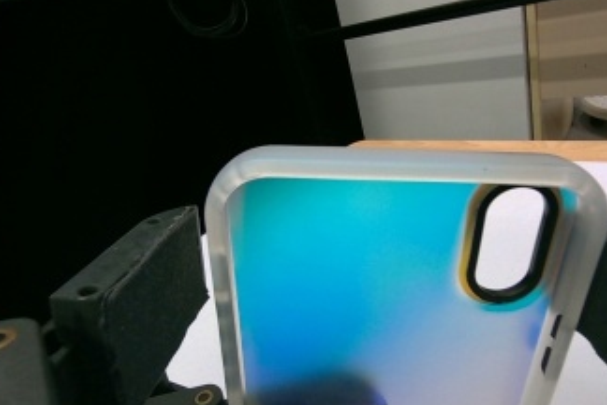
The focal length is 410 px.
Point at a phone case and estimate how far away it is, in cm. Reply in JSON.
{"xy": [370, 334], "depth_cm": 9.0}
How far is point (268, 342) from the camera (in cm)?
9.0
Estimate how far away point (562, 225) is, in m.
0.068
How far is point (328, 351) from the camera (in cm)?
9.2
